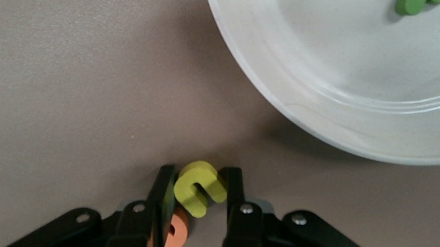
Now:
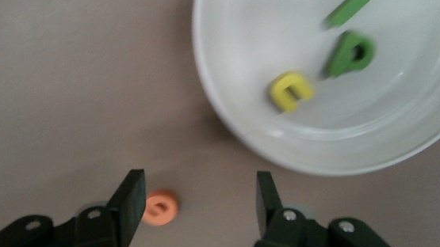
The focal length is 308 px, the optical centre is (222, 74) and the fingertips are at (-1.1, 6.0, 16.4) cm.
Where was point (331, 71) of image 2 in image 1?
[407, 7]
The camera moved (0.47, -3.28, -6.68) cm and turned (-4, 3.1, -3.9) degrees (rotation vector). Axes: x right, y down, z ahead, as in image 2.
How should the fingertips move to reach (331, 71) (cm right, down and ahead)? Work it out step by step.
Match in image 1: (407, 7)
Lens distortion: small
Corrected for the turn = (407, 7) rotated by (4, -3.1, 3.9) degrees = (392, -1)
Parallax in y = -1 - 71 = -72 px
Pixels from centre = -1 - 74 = -75 px
Depth = (focal length · move down - pixels from centre · move ahead) / parallax = (308 · (-3.28) - (-75) · (-6.68)) / (-72) = (-1010.24 - 501) / (-72) = -1511.24 / (-72) = 21.0 cm
Right of the camera = (x - centre x) · depth / focal length = (331 - 222) · 21.0 / 308 = 7.4 cm
Down from the camera = (y - centre y) · depth / focal length = (71 - 74) · 21.0 / 308 = -0.2 cm
From the fingertips = (right, down, depth) - fingertips = (7.4, -0.2, 21.0) - (-1.1, 6.0, 16.4) = (8.5, -6.2, 4.6) cm
Between the fingers? no
